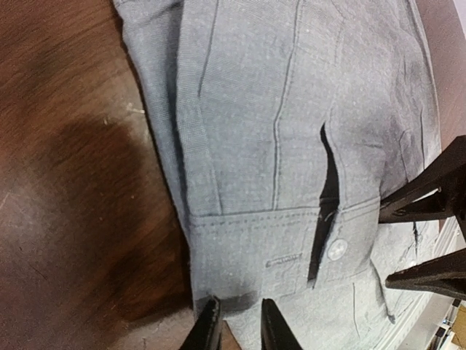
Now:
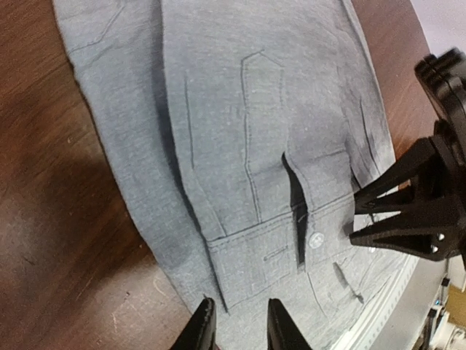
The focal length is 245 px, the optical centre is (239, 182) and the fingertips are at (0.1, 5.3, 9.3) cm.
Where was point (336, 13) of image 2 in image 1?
[402, 13]
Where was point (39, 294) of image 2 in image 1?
[53, 311]
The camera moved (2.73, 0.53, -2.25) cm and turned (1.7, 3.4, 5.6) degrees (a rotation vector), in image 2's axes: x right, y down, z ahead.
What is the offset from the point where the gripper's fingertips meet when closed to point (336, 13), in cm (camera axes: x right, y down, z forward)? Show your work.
In image 1: (402, 13)
Lens distortion: too large to triangulate
Depth by eye ≈ 17.1 cm
Right of the camera ≈ 8.7 cm
Down from the camera ≈ -15.0 cm
Offset = (right, down, depth) − fingertips = (8.7, -15.0, 17.1) − (0.1, 5.3, 9.3) = (8.6, -20.3, 7.8) cm
Is that point where the fingertips would close? no
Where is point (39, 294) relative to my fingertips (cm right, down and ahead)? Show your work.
In image 1: (53, 311)
Lens distortion: significant, but it mostly cancels in the depth
Without the rotation = (53, 311) rotated by (-1.7, -3.4, -5.6) degrees = (40, 347)
Shift in y = 347 − 294 = 53 px
Pixels from centre = 347 − 182 = 165 px
Depth = (focal length × move down − pixels from centre × move ahead) ÷ shift = (245 × 0.53 − 165 × (-2.25)) ÷ 53 = (129.85 − (-371.25)) ÷ 53 = 501.1 ÷ 53 = 9.5 cm
Right of the camera ≈ -11.1 cm
Down from the camera ≈ 6.2 cm
Offset = (right, down, depth) − fingertips = (-11.1, 6.2, 9.5) − (0.1, 5.3, 9.3) = (-11.2, 0.9, 0.2) cm
Is that point where the fingertips would close? no
